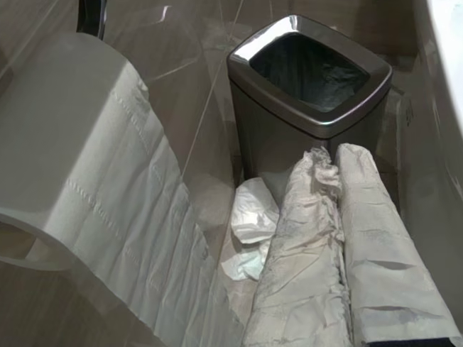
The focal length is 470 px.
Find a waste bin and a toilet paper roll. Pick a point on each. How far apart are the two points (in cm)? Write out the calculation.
Waste bin: at (309, 82), depth ≈ 79.6 cm
Toilet paper roll: at (67, 174), depth ≈ 19.6 cm
Gap in the image plane ≈ 21.8 cm
Depth gap = 79.6 - 19.6 = 60.0 cm
Total distance = √(gap in the image plane² + depth gap²) = √(21.8² + 60.0²) = 63.8 cm
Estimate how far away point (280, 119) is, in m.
0.68
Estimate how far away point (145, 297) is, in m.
0.28
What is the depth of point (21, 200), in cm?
18.1
